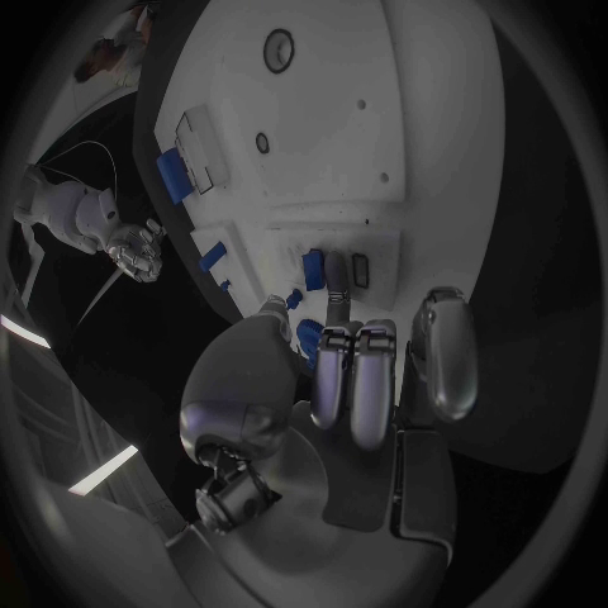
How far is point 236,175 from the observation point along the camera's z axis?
5.52 inches

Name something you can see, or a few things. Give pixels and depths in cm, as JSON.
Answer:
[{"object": "board", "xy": [328, 114], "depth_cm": 6.7}]

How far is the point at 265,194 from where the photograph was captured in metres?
0.12

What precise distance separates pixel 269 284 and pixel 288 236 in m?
0.10

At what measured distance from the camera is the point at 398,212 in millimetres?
86

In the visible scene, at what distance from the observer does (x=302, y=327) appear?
0.23 m

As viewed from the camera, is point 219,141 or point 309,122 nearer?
point 309,122

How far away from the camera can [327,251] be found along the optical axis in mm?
125

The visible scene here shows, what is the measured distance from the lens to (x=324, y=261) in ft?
0.40

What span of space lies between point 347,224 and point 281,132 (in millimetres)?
64

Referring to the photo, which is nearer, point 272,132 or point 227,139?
point 272,132

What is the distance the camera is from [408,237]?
9.0 centimetres

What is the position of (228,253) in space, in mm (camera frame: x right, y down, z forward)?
(-105, -56, 216)

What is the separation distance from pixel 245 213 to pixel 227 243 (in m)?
0.05

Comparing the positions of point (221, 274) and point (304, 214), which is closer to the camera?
point (304, 214)

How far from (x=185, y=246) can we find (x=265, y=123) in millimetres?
444

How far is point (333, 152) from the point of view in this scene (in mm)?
79

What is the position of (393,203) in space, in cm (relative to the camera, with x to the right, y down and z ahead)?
(4.9, -4.6, 8.4)
